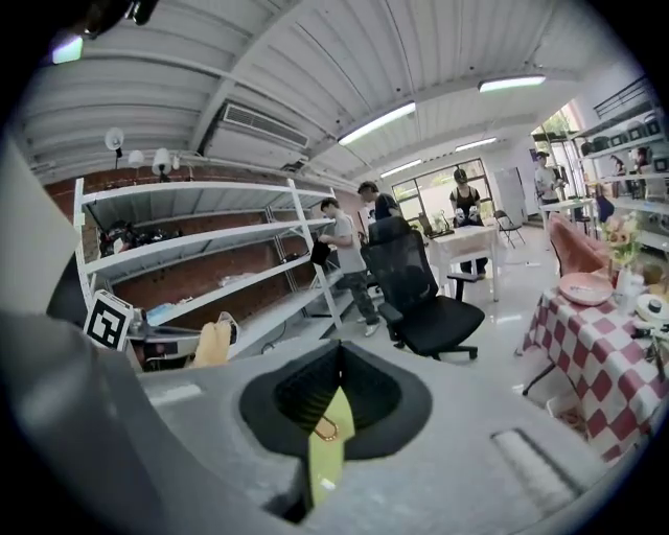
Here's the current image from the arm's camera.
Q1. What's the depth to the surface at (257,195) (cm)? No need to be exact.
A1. about 163 cm

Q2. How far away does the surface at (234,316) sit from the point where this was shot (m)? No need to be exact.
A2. about 1.56 m

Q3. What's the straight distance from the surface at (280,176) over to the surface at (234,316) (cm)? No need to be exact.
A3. about 240 cm

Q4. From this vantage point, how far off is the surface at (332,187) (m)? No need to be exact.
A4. about 4.02 m

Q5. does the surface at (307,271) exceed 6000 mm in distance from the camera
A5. no

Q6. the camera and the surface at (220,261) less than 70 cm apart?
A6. no

